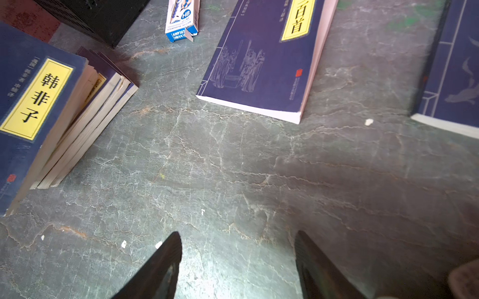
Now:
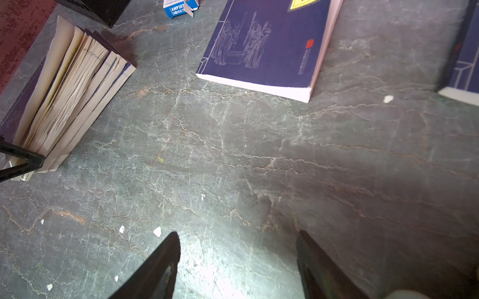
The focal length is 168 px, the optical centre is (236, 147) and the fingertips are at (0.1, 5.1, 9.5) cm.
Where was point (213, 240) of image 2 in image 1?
[212, 253]
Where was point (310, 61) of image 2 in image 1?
[300, 89]
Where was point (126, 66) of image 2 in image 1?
[129, 86]
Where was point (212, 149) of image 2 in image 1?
[211, 166]
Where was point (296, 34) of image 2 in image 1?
[287, 63]
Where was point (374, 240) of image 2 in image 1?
[359, 251]
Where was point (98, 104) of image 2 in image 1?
[102, 122]
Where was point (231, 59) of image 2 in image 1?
[228, 83]
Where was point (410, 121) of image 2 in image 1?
[387, 143]
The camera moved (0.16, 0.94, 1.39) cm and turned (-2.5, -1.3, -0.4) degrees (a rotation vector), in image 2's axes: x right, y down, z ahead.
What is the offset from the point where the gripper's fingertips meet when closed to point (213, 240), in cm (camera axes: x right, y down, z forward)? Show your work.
In image 1: (212, 253)
Lens distortion: small
With the camera's turn undone = (212, 253) rotated by (2.5, 1.3, 0.4) degrees = (216, 243)
Disparity in x = 216 - 213 = 3 px, too small to triangulate
Depth ~ 15.5 cm
Right of the camera ~ -2.1 cm
Down from the camera ~ 8.0 cm
Offset = (right, down, depth) - fingertips = (-2.1, 8.0, 15.5) - (0.1, 5.1, 9.5) = (-2.2, 2.9, 6.0) cm
Between the fingers? no
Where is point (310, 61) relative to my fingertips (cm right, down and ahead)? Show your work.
In image 1: (300, 89)
Lens distortion: small, but non-square pixels can throw off triangulation
Depth ~ 14.3 cm
Right of the camera ~ 6.3 cm
Down from the camera ~ -6.8 cm
Offset = (right, down, depth) - fingertips = (6.3, -6.8, 14.3) - (0.1, 5.1, 9.5) = (6.2, -11.9, 4.8) cm
Between the fingers? no
